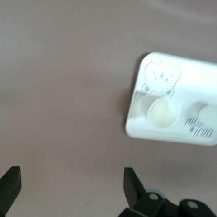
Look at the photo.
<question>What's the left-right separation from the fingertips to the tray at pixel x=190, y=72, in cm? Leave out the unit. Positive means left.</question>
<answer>-29.0</answer>
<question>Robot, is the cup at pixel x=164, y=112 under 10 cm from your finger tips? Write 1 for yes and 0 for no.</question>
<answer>0</answer>
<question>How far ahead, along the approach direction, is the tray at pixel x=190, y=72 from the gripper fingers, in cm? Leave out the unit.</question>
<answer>30.3</answer>
